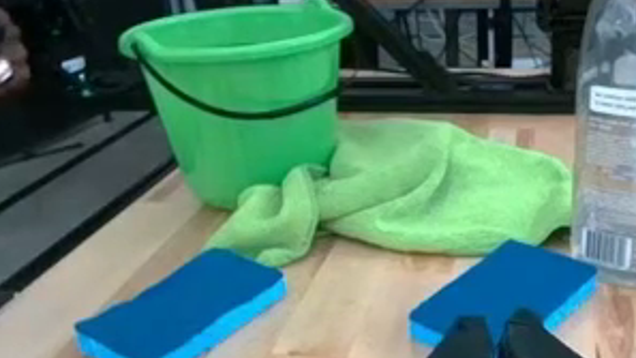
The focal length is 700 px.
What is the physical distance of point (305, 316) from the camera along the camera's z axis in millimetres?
413

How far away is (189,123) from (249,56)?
76 millimetres

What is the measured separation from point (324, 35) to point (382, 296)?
18.8 centimetres

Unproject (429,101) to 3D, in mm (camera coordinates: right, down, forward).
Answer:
(120, -81, 739)

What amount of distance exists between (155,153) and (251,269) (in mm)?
305

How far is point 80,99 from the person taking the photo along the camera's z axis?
0.874 metres

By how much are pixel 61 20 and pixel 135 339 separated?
0.560 m

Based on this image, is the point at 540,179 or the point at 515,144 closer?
the point at 540,179

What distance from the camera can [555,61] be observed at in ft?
2.272

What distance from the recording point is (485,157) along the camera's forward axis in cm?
57.3

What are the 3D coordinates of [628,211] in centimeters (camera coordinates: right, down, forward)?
(17.6, 1.7, 37.2)

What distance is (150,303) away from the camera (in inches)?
16.56

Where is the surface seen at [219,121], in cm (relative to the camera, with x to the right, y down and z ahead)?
(-6.5, -3.9, 50.5)

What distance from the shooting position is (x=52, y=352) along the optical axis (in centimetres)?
41.4

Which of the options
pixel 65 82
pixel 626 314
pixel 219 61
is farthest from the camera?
pixel 65 82

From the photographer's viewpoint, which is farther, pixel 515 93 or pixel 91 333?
pixel 515 93

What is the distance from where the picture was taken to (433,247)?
45.9cm

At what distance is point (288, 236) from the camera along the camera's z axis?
18.24 inches

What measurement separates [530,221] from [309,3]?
0.258 meters

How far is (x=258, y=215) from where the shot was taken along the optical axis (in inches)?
18.59

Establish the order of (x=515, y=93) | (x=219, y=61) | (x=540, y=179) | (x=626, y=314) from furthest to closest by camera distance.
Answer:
(x=515, y=93) → (x=540, y=179) → (x=219, y=61) → (x=626, y=314)

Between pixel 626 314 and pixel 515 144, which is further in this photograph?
pixel 515 144

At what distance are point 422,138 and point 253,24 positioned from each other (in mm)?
175
